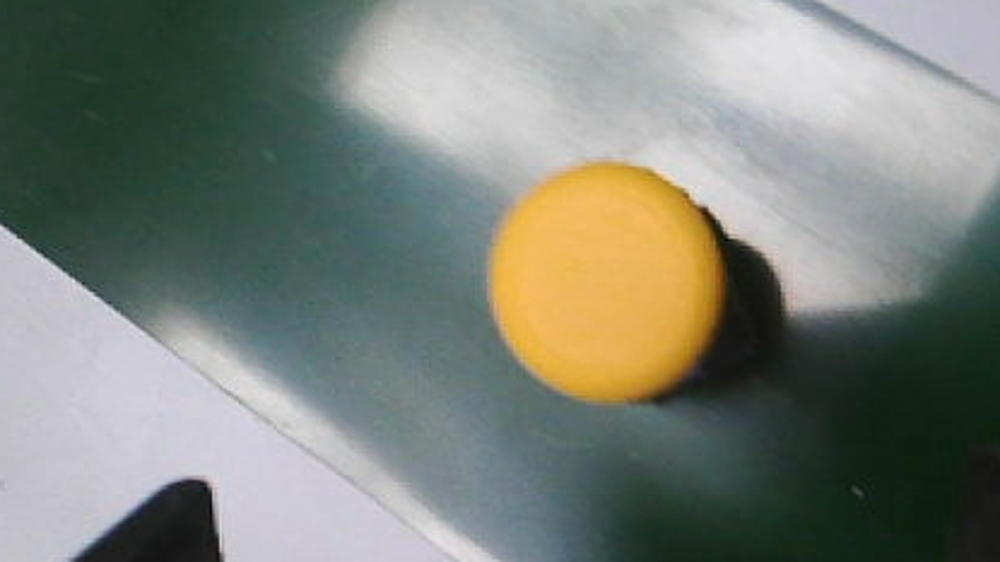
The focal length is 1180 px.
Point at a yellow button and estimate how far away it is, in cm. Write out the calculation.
Location: (603, 261)
Edges: (523, 199), (692, 368)
Size in pixels = √((692 - 523)² + (368 - 199)²) = 239 px
Physical size ≈ 3.4 cm
Distance = focal length · physical size / size in pixels = 1180 · 3.4 / 239 = 16.8 cm
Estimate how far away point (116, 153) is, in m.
0.296
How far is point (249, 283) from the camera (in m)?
0.283
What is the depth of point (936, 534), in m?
0.244
